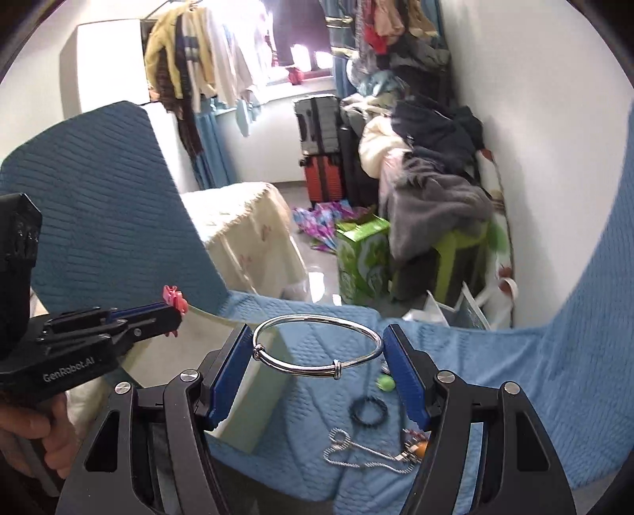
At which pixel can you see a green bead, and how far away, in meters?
(385, 383), 0.324 meters

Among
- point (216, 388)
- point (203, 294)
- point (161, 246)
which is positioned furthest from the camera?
point (203, 294)

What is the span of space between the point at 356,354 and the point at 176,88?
1.566 metres

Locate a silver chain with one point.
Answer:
[351, 465]

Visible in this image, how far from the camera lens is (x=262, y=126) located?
198.8cm

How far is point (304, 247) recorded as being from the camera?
1430mm

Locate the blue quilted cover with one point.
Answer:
[551, 383]

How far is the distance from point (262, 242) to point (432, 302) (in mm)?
551

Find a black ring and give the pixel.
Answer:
(369,410)

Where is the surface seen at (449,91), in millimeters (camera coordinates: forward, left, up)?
(931, -747, 958)

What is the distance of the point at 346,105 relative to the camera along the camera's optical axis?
55.54 inches

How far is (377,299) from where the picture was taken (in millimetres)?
1009

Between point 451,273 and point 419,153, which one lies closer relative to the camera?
point 451,273

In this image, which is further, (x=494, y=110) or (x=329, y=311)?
(x=494, y=110)

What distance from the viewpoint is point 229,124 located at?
6.624 feet

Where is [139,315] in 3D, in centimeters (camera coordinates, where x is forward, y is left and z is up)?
(12.7, 11.5, -3.4)

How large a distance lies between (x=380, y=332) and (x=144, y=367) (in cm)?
43.5

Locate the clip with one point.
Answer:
[174,299]

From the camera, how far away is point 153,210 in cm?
36.9

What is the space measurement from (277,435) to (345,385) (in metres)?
0.132

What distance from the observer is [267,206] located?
2.624ft

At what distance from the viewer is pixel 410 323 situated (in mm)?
411

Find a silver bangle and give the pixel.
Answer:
(317,345)
